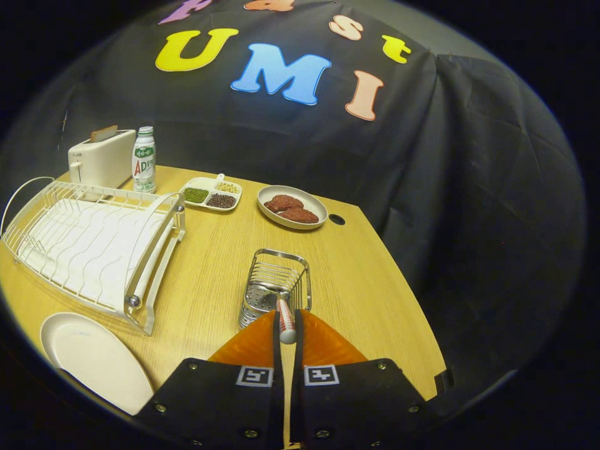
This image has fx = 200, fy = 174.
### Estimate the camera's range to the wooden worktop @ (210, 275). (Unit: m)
0.298m

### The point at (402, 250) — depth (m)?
0.884m

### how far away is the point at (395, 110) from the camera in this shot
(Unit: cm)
76.8cm

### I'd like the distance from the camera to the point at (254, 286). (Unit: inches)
11.2in

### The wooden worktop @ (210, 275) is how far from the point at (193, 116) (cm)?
69.9cm

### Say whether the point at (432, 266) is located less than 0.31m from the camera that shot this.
nope

